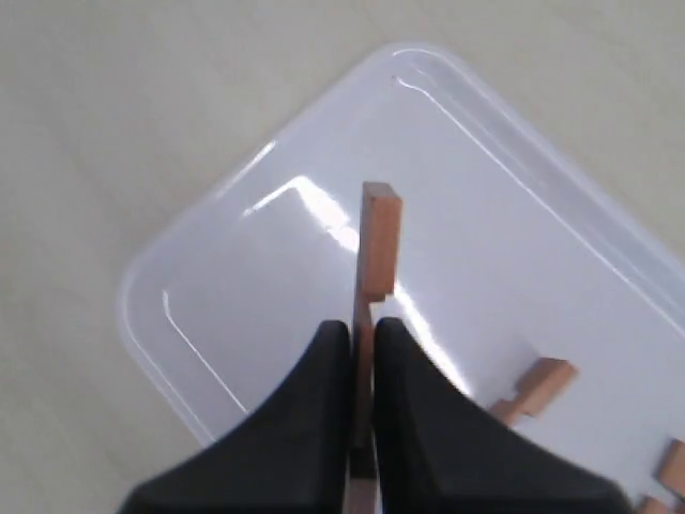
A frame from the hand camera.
What depth would a depth sensor at the camera report for pixel (78, 142), in inches? Answer: 9.8
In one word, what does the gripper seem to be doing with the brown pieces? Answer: Picking
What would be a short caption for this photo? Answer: Brown piece held over a pale tray
Not the pixel distance, the real one: how far is the tray seen at (246, 278) from pixel (246, 438), in inches? Answer: 6.5
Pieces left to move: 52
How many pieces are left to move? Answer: There are 52 pieces left to move.
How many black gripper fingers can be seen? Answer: Two
